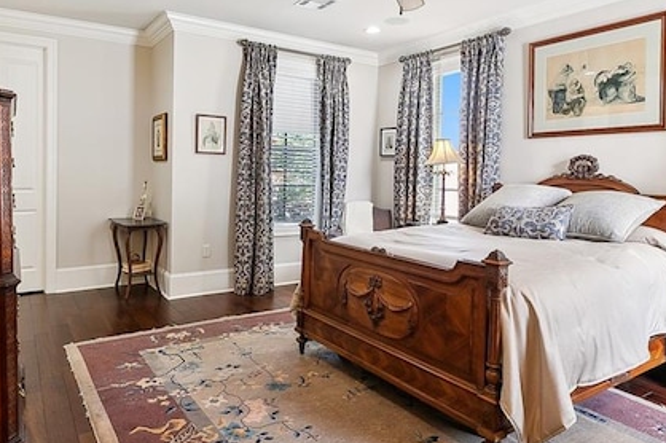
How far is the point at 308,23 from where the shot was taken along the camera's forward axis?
4.58 m

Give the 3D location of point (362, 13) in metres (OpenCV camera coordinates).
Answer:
(0.27, -1.93, 4.28)

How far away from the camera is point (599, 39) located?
3.77 m

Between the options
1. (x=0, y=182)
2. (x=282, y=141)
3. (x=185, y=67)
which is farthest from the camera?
(x=282, y=141)

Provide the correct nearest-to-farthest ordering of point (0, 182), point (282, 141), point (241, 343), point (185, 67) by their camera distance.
1. point (0, 182)
2. point (241, 343)
3. point (185, 67)
4. point (282, 141)

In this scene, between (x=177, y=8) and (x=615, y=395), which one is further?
(x=177, y=8)

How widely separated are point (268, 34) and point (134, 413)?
382 centimetres

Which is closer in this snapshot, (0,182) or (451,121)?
(0,182)

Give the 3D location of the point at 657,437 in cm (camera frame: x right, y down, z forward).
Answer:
(157, 103, 254)

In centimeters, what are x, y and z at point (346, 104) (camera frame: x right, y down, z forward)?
(15, -137, 546)

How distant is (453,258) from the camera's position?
8.13 feet

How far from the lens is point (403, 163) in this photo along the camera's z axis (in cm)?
535

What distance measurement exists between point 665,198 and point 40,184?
17.4 feet

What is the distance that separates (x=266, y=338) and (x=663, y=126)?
323 centimetres

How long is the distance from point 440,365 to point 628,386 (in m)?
1.51

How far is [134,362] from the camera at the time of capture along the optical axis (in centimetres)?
314

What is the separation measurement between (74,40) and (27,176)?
1.43 meters

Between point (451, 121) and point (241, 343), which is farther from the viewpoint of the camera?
point (451, 121)

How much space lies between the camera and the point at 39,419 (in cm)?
244

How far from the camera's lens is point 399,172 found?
17.8 feet

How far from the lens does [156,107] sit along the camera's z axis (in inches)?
191

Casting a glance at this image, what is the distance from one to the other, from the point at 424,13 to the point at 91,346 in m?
3.89

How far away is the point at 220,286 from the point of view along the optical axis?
495 cm
